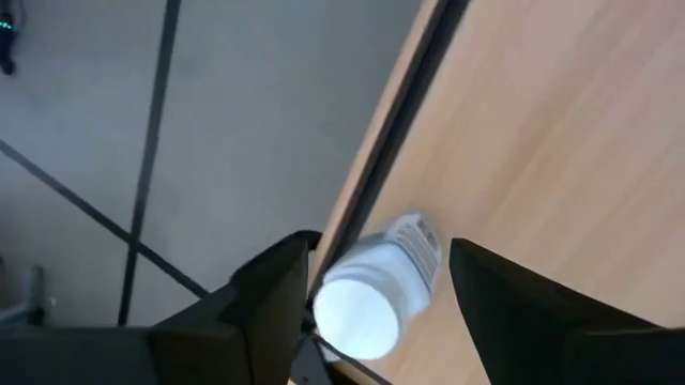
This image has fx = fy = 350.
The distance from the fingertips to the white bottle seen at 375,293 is 3.7 cm.
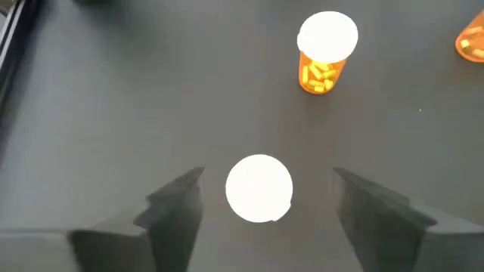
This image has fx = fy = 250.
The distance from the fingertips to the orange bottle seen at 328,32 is 14.7 cm.
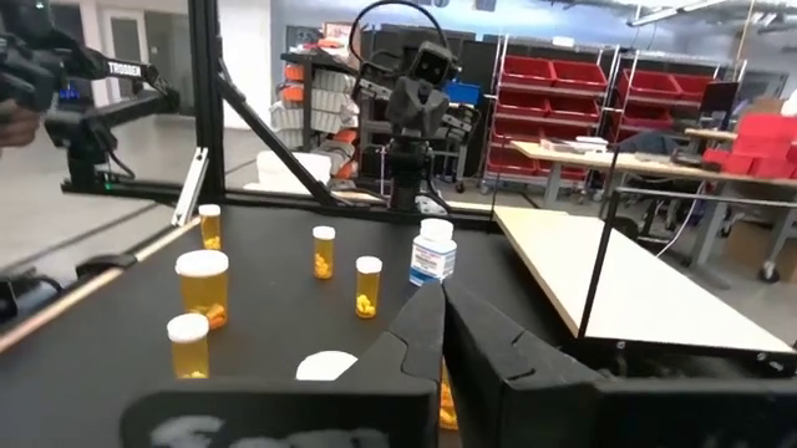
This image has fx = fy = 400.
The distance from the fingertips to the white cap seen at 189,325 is 25.8 cm.
